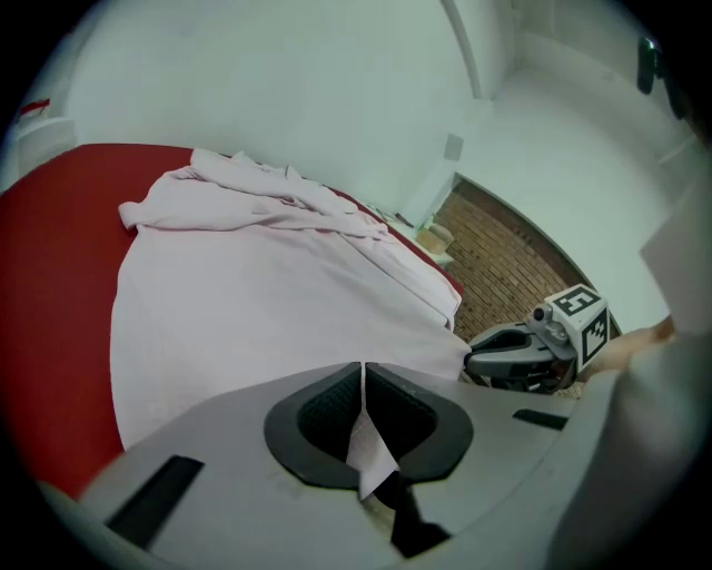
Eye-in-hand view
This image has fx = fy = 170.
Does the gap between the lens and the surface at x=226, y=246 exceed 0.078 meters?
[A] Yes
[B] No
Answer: A
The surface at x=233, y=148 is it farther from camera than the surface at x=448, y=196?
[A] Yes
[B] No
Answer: B
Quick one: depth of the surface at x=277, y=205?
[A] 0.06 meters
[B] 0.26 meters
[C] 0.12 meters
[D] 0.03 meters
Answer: B
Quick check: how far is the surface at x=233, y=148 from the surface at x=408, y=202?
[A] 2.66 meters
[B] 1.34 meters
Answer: B
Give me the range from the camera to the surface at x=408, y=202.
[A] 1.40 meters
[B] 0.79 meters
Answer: A
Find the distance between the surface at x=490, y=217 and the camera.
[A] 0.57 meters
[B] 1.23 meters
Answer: B
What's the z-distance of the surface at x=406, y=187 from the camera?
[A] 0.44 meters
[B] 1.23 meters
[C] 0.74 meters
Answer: B
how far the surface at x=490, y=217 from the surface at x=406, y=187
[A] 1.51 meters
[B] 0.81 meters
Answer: B
